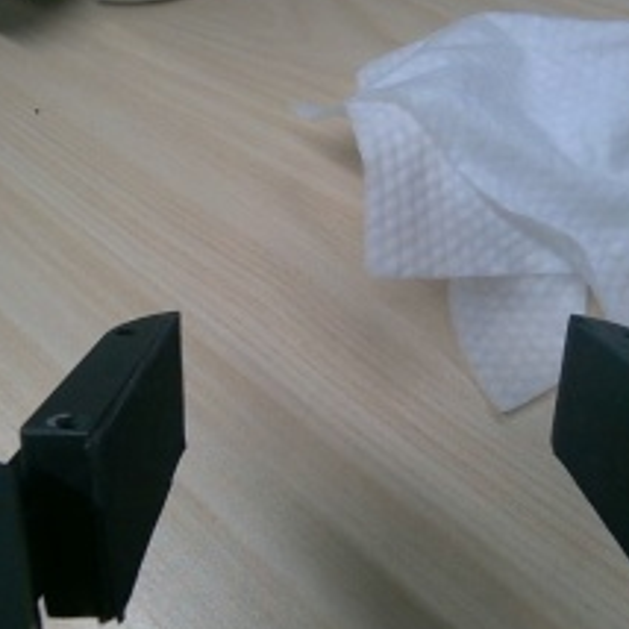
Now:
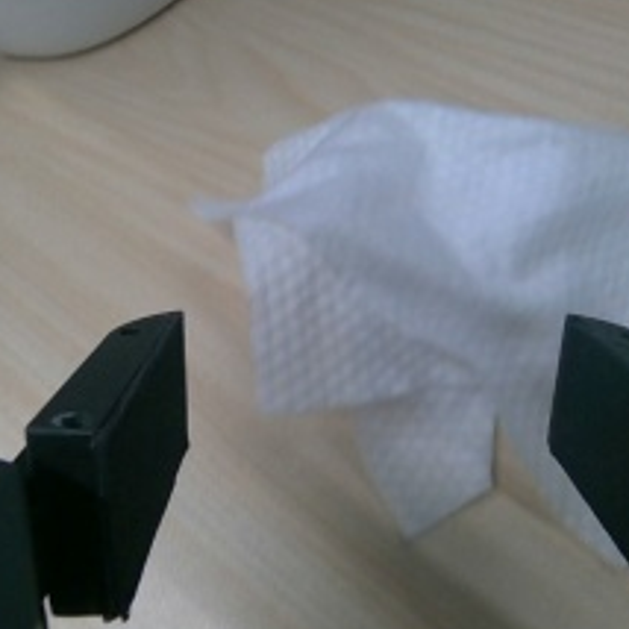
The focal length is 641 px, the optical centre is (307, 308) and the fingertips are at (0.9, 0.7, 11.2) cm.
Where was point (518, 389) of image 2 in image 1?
[612, 277]
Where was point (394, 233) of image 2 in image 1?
[500, 116]
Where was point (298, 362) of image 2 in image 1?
[407, 230]
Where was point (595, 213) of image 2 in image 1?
out of view
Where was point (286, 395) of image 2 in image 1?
[396, 259]
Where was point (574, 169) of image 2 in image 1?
out of view
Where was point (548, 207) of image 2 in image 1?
out of view
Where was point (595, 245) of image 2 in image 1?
out of view
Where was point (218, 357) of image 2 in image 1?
[312, 255]
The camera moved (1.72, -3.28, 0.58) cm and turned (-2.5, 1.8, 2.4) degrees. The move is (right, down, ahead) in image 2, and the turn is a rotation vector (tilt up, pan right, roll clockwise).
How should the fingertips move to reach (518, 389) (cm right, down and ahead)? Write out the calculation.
Match in image 1: (612, 277)
Lens distortion: small
Corrected for the turn = (612, 277) rotated by (2.5, -1.8, -2.4) degrees = (587, 237)
Shift in y = 237 - 389 = -152 px
Pixels from centre = 237 - 308 = -71 px
Depth = (focal length × move down - pixels from centre × move ahead) / shift = (641 × (-3.28) - (-71) × 0.58) / (-152) = (-2102.48 - (-41.18)) / (-152) = -2061.3 / (-152) = 13.6 cm
Right of the camera = (x - centre x) × depth / focal length = (518 - 307) × 13.6 / 641 = 4.5 cm
Down from the camera = (y - centre y) × depth / focal length = (389 - 308) × 13.6 / 641 = 1.7 cm
From the fingertips = (right, down, depth) - fingertips = (4.5, 1.7, 13.6) - (0.9, 0.7, 11.2) = (3.6, 1.0, 2.4) cm
Between the fingers? no
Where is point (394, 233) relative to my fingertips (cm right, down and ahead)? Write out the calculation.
Match in image 1: (500, 116)
Lens distortion: small
Corrected for the turn = (500, 116) rotated by (2.5, -1.8, -2.4) degrees = (472, 79)
Shift in y = 79 - 233 = -154 px
Pixels from centre = 79 - 308 = -229 px
Depth = (focal length × move down - pixels from centre × move ahead) / shift = (641 × (-3.28) - (-229) × 0.58) / (-154) = (-2102.48 - (-132.82)) / (-154) = -1969.66 / (-154) = 12.8 cm
Right of the camera = (x - centre x) × depth / focal length = (394 - 307) × 12.8 / 641 = 1.7 cm
Down from the camera = (y - centre y) × depth / focal length = (233 - 308) × 12.8 / 641 = -1.5 cm
From the fingertips = (right, down, depth) - fingertips = (1.7, -1.5, 12.8) - (0.9, 0.7, 11.2) = (0.8, -2.2, 1.6) cm
Between the fingers? no
